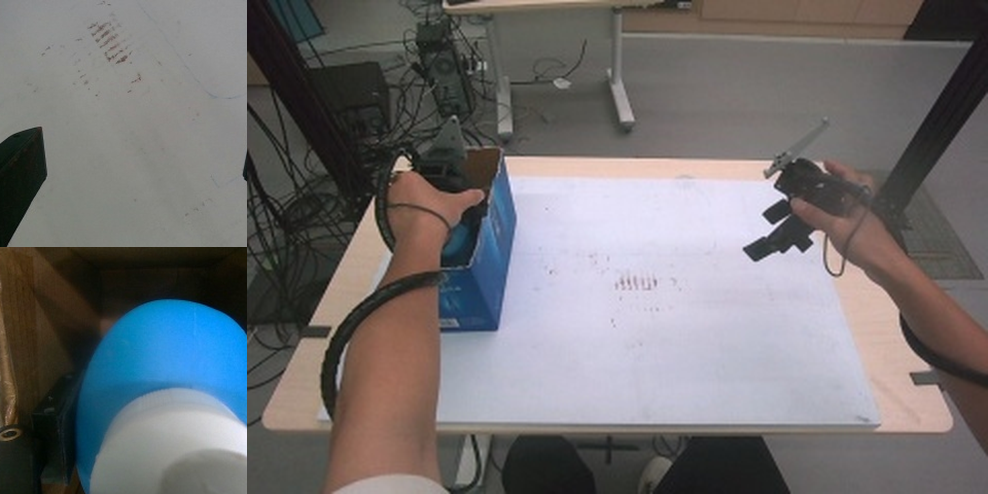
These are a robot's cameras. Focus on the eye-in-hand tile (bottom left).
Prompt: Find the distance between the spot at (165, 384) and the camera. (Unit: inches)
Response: 2.7 inches.

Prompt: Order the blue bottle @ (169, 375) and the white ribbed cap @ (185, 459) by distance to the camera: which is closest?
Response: The white ribbed cap.

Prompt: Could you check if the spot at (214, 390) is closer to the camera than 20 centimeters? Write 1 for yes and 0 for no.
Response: 1

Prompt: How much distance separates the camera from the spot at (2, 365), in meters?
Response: 0.073 meters.

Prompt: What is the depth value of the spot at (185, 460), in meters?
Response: 0.045 meters.

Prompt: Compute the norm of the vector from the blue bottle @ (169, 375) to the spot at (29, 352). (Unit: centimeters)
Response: 4.3 centimeters.

